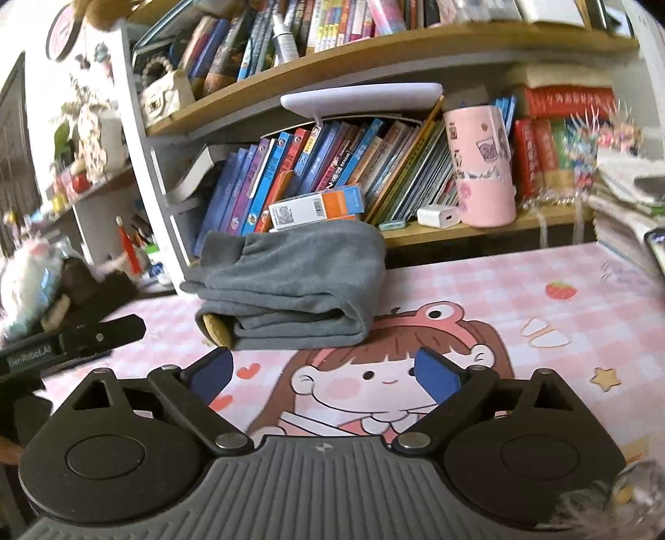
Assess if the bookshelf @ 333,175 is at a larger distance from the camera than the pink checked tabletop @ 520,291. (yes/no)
yes
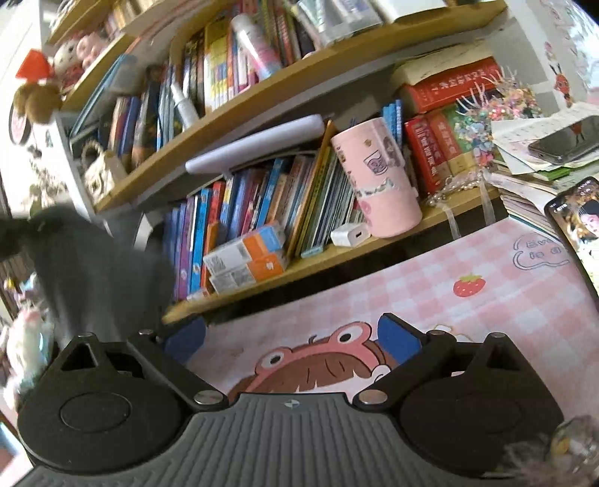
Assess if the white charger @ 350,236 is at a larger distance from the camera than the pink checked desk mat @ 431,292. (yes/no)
yes
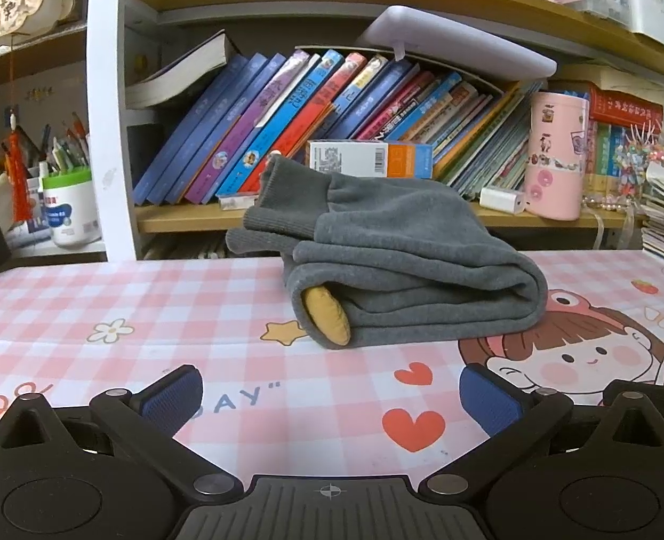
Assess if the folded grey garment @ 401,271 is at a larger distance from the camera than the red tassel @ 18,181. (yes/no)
no
